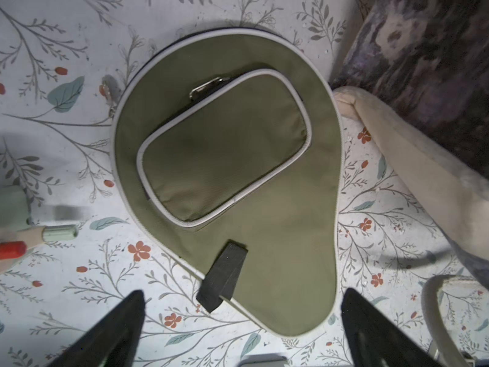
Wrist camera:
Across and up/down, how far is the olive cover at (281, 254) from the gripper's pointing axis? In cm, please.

Right by 4.0 cm / down by 6.6 cm.

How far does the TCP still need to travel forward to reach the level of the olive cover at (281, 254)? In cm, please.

9.2 cm.

